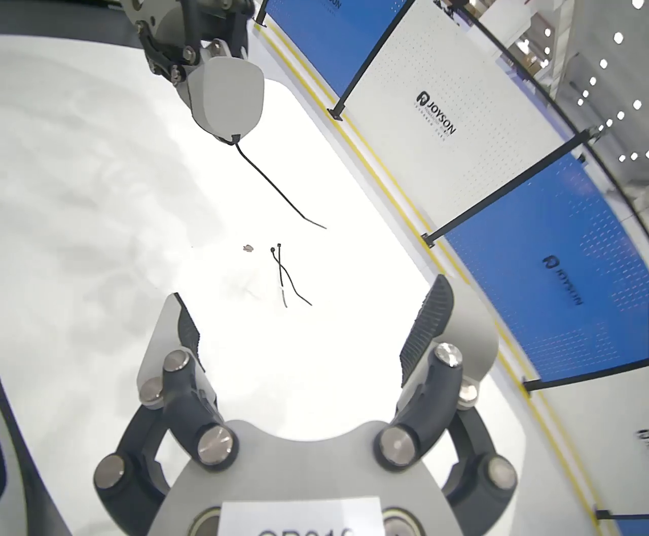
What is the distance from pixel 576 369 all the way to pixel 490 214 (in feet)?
4.225

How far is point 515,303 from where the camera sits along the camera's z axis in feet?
5.577

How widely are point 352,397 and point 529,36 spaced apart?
6428 mm

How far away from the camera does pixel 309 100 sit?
1.749 meters

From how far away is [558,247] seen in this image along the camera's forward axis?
1443 millimetres

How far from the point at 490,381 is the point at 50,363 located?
0.665 metres

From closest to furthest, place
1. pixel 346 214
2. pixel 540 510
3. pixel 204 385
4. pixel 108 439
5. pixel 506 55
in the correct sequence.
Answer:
pixel 204 385, pixel 108 439, pixel 346 214, pixel 506 55, pixel 540 510

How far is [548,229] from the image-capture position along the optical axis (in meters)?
1.433

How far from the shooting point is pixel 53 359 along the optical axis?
6.93 inches

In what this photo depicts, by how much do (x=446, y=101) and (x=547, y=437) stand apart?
2.532m

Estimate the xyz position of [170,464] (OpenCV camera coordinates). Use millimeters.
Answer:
(-111, 155, 183)

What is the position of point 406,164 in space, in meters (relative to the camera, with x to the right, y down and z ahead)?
(0.602, -0.653, 1.592)

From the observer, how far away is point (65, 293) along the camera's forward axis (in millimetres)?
198

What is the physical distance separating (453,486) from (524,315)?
87.57 inches

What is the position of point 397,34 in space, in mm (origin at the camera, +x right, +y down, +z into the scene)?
(481, -1324, 1327)

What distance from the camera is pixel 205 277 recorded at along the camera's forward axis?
0.268 meters

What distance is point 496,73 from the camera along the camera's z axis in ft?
3.842

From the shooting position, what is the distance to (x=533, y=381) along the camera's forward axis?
1.787 metres

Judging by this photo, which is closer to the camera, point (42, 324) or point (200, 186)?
point (42, 324)

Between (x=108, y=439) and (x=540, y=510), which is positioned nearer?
(x=108, y=439)

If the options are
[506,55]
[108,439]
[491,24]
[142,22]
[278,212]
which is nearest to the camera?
[142,22]

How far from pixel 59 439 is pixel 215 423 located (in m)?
0.197
